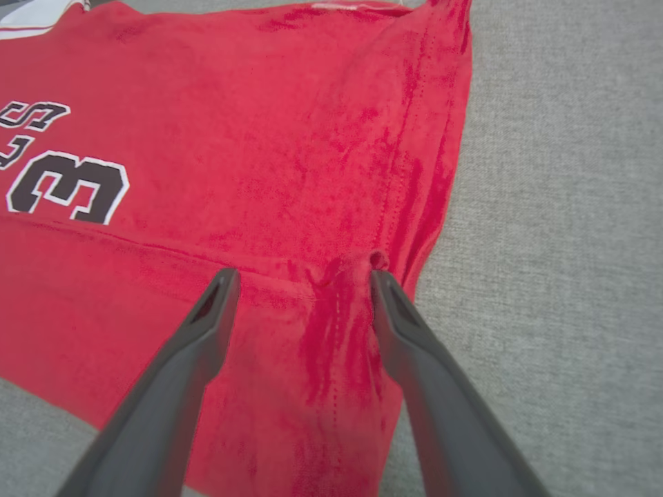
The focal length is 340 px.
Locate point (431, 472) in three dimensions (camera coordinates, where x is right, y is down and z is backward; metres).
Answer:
(0.019, 0.042, -0.066)

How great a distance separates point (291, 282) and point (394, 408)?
0.183ft

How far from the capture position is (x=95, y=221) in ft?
0.508

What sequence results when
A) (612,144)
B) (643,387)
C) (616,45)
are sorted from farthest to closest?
(616,45) → (612,144) → (643,387)

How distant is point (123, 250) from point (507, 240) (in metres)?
0.160

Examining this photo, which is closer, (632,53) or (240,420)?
(240,420)

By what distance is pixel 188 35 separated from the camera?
19.7 cm

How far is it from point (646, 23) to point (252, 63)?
19.7 centimetres

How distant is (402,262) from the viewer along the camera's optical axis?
0.128 meters

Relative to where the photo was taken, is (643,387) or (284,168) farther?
(284,168)

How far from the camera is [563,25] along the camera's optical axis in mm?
176

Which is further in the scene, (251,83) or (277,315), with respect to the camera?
(251,83)

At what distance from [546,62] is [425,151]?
8.0 cm

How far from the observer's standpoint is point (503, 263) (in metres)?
0.130

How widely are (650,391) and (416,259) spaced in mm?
80

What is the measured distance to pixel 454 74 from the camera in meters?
0.161

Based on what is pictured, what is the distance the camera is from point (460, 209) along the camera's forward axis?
13.9 cm

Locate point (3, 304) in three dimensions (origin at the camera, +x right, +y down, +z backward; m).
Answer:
(-0.159, 0.027, -0.144)

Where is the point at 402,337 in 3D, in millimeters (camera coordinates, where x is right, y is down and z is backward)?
(17, 21, -83)

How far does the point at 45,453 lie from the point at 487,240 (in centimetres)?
19.9

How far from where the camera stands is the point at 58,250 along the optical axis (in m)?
0.149

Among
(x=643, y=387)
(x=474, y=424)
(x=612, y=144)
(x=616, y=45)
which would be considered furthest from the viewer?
(x=616, y=45)

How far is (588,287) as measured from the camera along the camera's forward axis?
0.124 metres
